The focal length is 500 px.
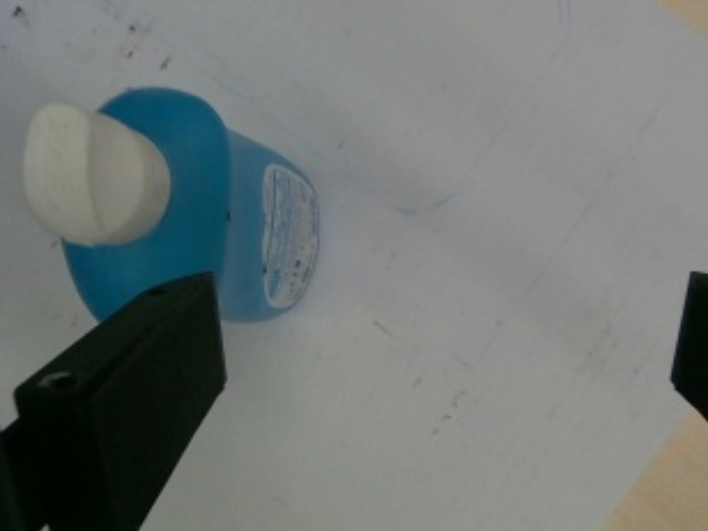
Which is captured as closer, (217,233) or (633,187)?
(217,233)

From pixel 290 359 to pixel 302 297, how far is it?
0.130 ft

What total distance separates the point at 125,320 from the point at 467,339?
25.1cm

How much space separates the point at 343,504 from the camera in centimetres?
31.3

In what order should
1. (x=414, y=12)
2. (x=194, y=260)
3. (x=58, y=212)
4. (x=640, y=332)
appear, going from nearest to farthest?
(x=58, y=212), (x=194, y=260), (x=640, y=332), (x=414, y=12)

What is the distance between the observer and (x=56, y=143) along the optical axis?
0.127 metres

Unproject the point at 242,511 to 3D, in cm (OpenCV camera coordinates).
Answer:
(-6.9, 15.5, 32.2)

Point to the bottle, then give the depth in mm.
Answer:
[208,214], 161 mm

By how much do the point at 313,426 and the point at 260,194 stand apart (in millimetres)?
177

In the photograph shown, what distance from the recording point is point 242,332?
323 mm

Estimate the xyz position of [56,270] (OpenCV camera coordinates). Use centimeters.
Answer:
(-19.0, 0.3, 33.9)

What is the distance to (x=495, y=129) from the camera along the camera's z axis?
1.005ft

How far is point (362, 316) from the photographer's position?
0.314 m

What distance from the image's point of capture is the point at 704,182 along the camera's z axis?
0.949 ft

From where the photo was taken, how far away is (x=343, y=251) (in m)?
0.316

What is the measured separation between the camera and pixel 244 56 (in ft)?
1.070

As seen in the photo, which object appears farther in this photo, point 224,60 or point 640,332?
point 224,60

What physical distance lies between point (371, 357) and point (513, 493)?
0.121m
